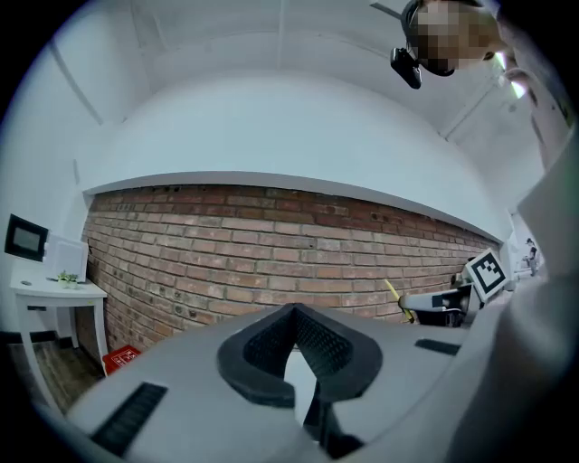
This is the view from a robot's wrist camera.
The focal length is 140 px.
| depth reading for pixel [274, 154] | 0.534 m |
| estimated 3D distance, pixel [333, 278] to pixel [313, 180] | 0.413 m |
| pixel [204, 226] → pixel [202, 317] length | 0.398 m |
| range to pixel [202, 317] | 0.447 m |
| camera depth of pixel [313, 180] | 0.525 m |
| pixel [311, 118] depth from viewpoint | 0.638 m |
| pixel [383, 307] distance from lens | 0.516 m |
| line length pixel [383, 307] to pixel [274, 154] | 0.850 m |
